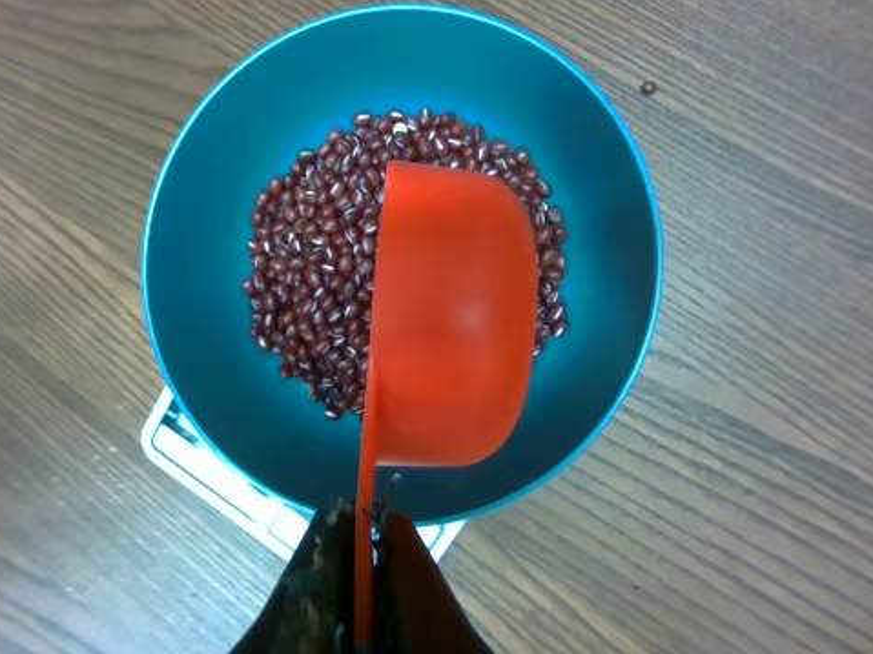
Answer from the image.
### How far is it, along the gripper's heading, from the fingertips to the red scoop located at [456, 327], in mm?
17

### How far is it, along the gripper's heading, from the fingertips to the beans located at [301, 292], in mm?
149

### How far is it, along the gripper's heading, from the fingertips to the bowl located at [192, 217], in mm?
140

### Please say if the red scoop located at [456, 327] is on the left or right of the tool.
right

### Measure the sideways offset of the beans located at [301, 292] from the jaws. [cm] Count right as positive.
-3.1

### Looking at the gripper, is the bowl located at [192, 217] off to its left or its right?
left

